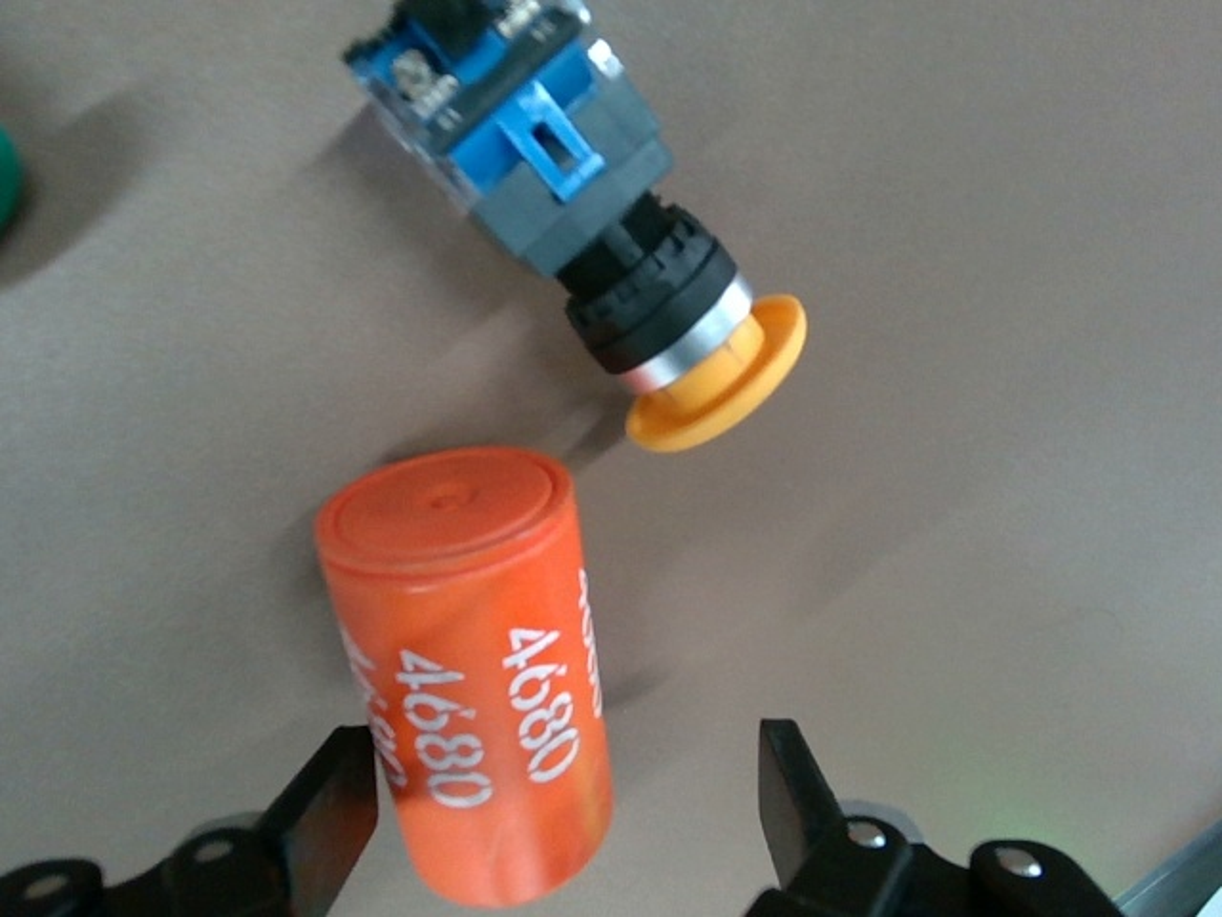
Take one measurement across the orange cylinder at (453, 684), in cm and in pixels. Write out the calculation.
True size ≈ 4.1 cm
Opposite edges: (367, 706), (595, 649)
Size in pixels = sqrt((595 - 367)^2 + (706 - 649)^2) = 235 px
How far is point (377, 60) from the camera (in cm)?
10.1
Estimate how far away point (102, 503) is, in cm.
13.4
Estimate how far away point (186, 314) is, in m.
0.127
